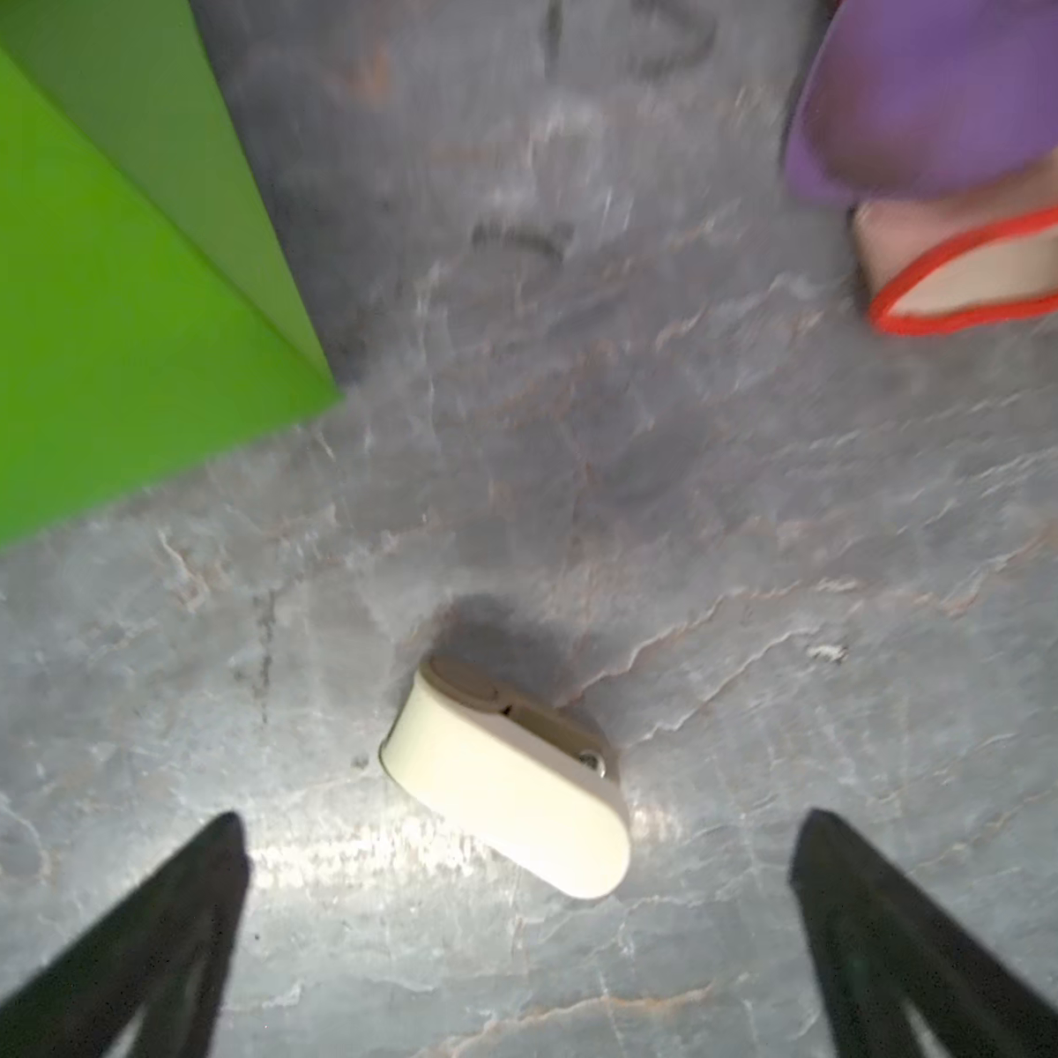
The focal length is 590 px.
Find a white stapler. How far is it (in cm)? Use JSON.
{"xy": [483, 755], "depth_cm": 14.5}
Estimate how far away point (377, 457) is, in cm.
17.5
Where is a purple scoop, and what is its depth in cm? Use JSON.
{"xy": [948, 90], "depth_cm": 15.9}
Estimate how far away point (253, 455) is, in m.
0.17
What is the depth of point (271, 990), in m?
0.18
